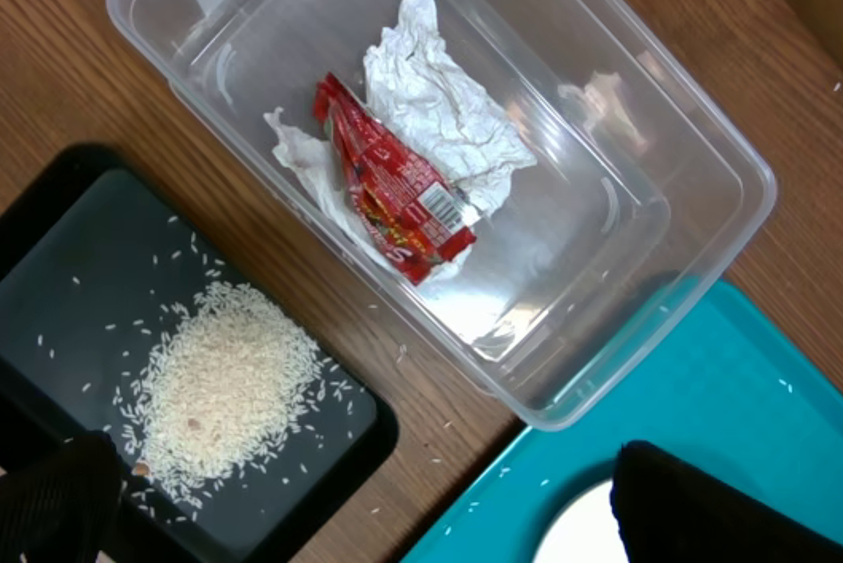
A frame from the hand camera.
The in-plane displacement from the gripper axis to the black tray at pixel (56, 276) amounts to 206 millimeters to the left and 77 millimeters down.
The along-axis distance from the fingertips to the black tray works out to 234 millimeters.
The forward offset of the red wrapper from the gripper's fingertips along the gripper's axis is 233 millimeters.
